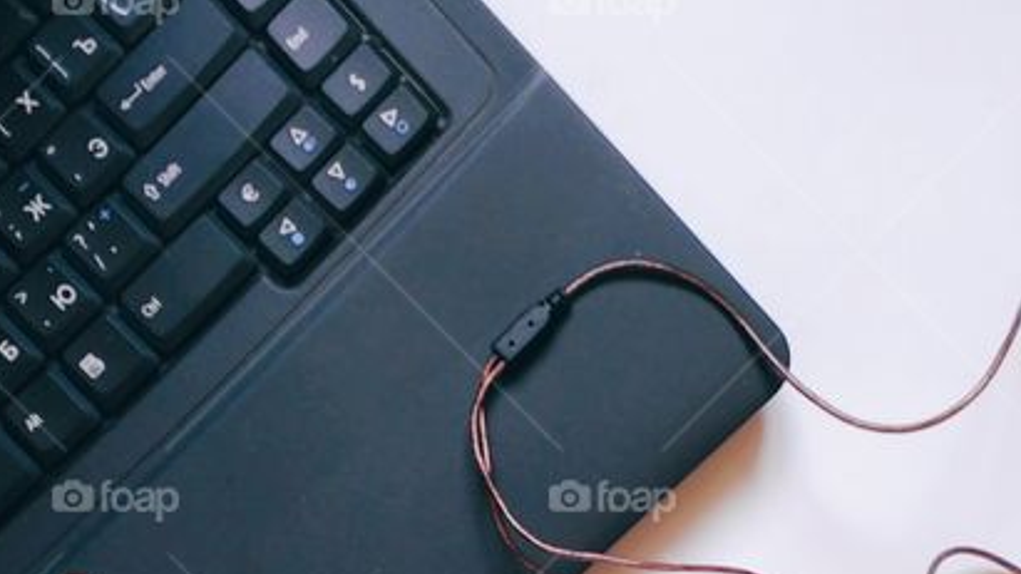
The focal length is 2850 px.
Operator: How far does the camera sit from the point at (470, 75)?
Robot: 63.6cm
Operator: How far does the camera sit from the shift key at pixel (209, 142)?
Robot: 62.5cm
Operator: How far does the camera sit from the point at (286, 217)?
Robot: 63.0cm
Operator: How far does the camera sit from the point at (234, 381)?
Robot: 63.7cm
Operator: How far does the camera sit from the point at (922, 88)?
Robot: 69.6cm
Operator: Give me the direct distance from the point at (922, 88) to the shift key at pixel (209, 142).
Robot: 18.2cm
